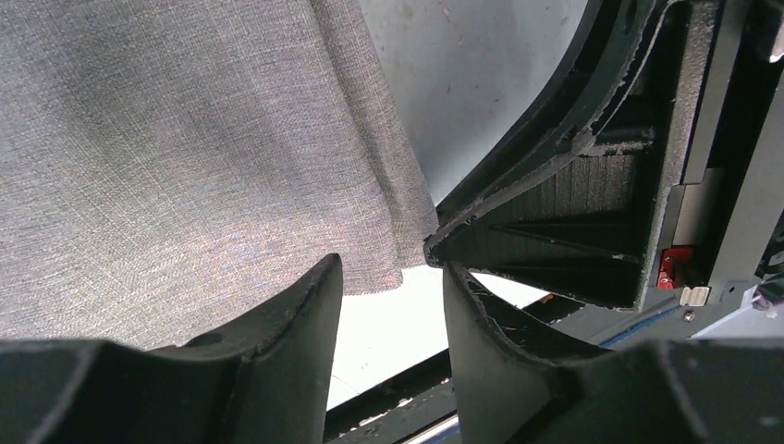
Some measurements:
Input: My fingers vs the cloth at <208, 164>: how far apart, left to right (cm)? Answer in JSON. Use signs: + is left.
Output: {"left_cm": 7.0}
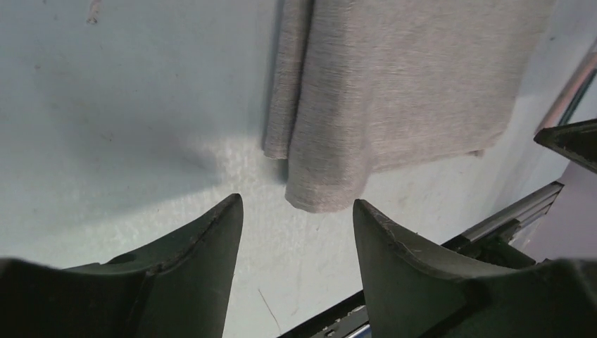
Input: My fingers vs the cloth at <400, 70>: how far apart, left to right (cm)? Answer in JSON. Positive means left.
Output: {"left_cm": -6.8}
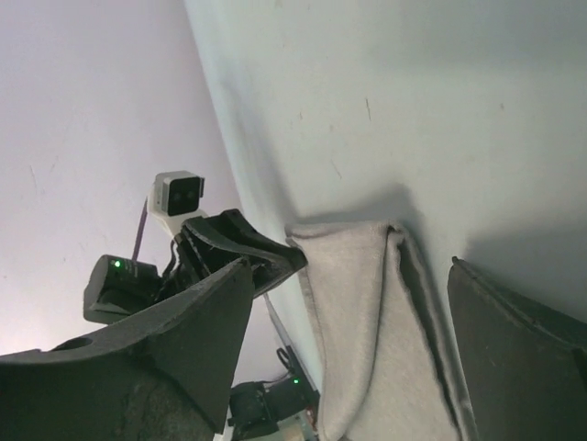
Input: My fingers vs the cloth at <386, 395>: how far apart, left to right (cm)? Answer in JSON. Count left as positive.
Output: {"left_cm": -2.5}
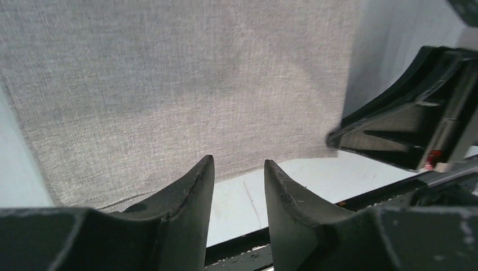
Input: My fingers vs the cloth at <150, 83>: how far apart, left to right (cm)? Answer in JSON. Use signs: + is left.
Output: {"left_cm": 6.2}
